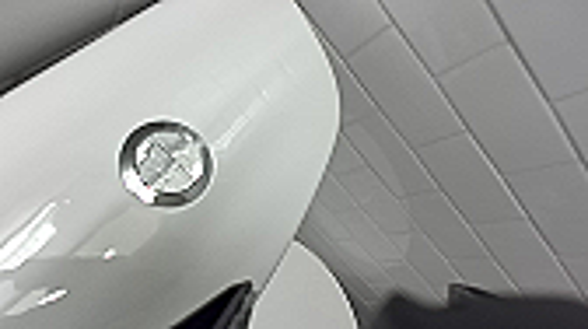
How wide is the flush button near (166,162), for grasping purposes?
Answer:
approximately 5.6 centimetres
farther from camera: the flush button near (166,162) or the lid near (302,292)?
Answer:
the lid
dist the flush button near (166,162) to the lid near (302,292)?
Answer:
approximately 57.5 centimetres
